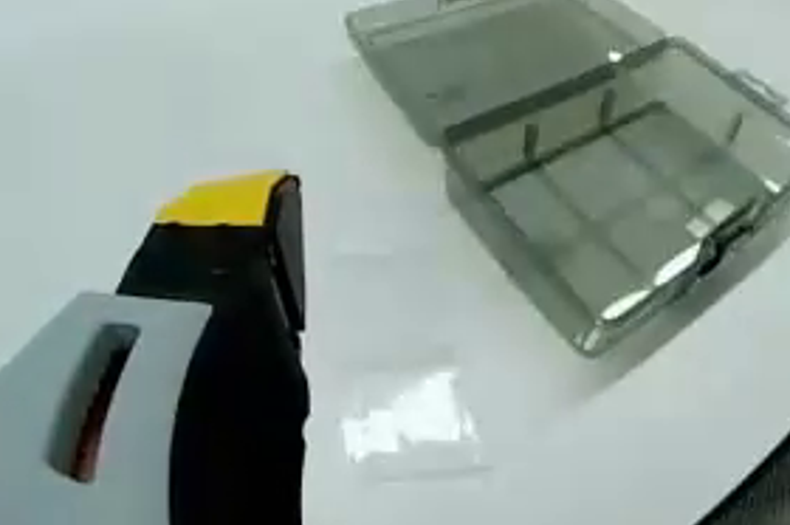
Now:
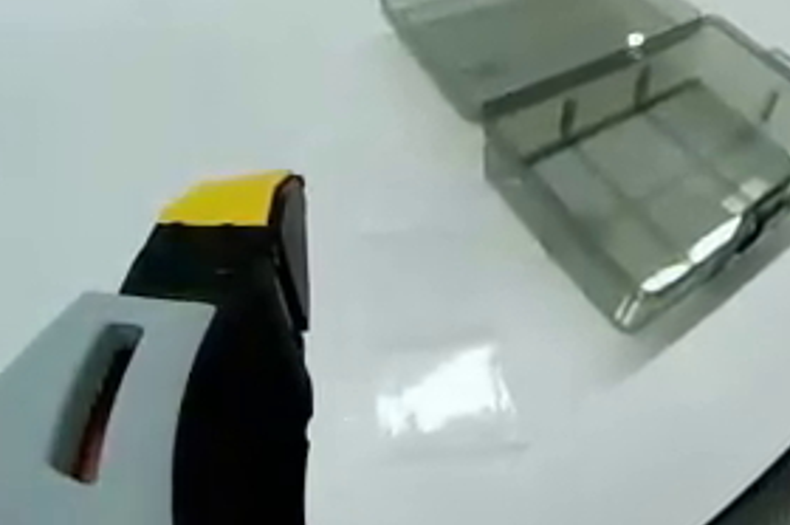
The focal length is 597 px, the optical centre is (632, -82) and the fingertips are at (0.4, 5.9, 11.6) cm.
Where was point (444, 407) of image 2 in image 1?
[409, 430]
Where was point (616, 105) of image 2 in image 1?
[579, 129]
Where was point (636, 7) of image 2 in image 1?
[601, 29]
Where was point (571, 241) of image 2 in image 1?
[531, 267]
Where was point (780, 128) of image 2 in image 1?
[745, 150]
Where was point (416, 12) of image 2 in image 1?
[381, 36]
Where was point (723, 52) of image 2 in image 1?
[688, 74]
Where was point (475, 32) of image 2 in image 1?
[439, 56]
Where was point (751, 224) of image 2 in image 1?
[712, 249]
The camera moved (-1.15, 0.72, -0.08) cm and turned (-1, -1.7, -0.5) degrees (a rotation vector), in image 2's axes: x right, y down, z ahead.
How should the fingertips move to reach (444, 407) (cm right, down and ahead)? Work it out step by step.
Match in image 1: (409, 430)
Lens distortion: too large to triangulate
Estimated depth ≈ 15.6 cm
Right of the camera ≈ -6.9 cm
Down from the camera ≈ 18.0 cm
From the fingertips = (right, down, depth) - fingertips = (-6.9, 18.0, 15.6) - (0.4, 5.9, 11.6) = (-7.3, 12.1, 4.0) cm
Would closing now pinch that exact spot? no
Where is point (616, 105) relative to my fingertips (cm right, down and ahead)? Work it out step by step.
Match in image 1: (579, 129)
Lens distortion: too large to triangulate
Estimated depth ≈ 31.6 cm
Right of the camera ≈ -0.9 cm
Down from the camera ≈ 10.3 cm
From the fingertips = (right, down, depth) - fingertips = (-0.9, 10.3, 31.6) - (0.4, 5.9, 11.6) = (-1.3, 4.4, 20.0) cm
Would closing now pinch that exact spot? no
